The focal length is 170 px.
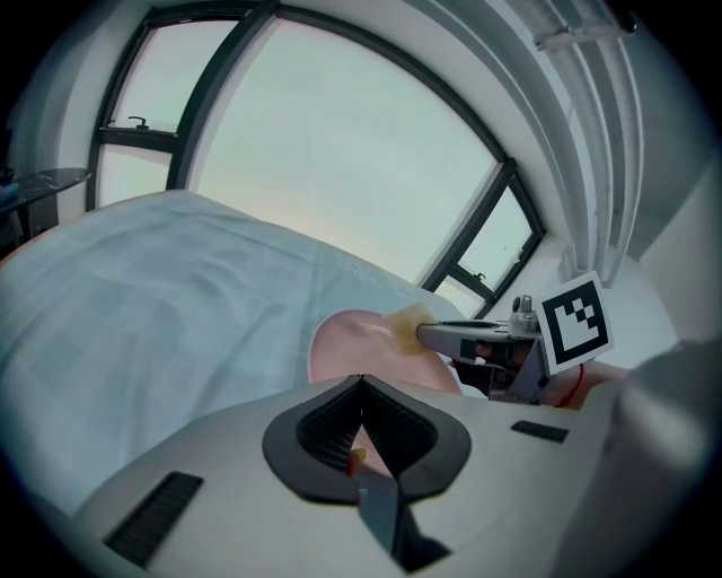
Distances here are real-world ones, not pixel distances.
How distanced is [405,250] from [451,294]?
61.2 cm

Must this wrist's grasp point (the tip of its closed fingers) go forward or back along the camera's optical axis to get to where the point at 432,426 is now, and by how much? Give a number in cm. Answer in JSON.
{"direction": "back", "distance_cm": 5.9}

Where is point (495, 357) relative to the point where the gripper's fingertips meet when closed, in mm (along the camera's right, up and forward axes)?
(127, -14, 27)

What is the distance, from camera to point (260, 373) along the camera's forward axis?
0.506ft

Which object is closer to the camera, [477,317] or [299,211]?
[299,211]

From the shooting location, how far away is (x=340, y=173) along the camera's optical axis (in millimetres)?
772

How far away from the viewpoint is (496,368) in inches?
5.40

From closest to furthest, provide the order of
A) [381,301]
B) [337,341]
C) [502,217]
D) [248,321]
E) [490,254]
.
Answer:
[248,321]
[337,341]
[381,301]
[502,217]
[490,254]

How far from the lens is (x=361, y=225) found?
3.095ft

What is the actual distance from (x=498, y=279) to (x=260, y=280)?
6.156 feet

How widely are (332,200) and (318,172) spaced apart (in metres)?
0.16

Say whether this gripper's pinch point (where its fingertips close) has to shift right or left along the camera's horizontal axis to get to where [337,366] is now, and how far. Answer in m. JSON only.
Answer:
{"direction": "left", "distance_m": 0.038}

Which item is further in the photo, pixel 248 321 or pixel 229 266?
pixel 229 266

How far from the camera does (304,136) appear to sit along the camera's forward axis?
0.64 meters

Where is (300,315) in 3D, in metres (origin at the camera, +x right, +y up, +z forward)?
(-0.094, -0.041, 0.259)

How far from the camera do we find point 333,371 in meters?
0.20

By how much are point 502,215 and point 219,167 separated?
6.133 ft

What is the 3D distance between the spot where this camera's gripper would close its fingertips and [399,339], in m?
0.13

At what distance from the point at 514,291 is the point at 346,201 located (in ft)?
5.55

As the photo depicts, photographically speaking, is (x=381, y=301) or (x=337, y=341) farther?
(x=381, y=301)

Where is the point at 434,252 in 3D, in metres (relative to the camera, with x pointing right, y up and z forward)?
(0.524, 0.262, 1.126)

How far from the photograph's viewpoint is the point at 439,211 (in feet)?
3.18

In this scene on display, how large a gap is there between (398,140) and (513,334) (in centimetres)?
102.3

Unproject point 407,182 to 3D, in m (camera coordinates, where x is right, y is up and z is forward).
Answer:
(0.268, 0.606, 0.849)

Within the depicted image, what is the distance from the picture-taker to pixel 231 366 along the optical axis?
142 millimetres

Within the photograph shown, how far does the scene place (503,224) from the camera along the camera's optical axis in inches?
41.84

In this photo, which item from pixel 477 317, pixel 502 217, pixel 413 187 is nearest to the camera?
pixel 413 187
